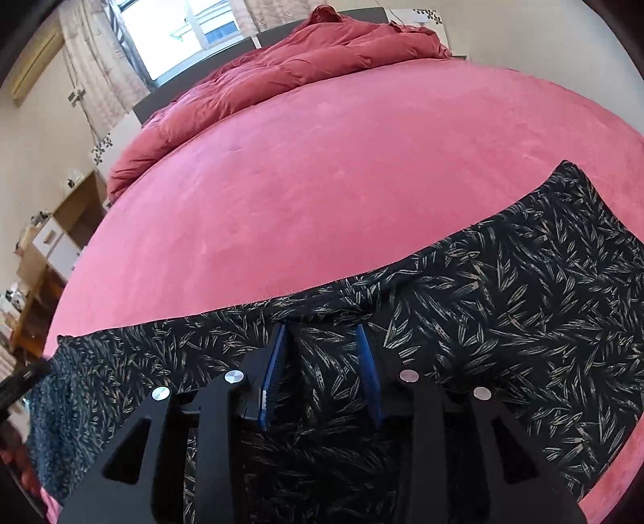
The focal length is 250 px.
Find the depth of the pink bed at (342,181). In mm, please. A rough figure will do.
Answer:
210
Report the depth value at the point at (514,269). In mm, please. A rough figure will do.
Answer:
97
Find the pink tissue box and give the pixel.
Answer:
Not visible.
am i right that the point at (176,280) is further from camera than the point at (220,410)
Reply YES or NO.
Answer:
YES.
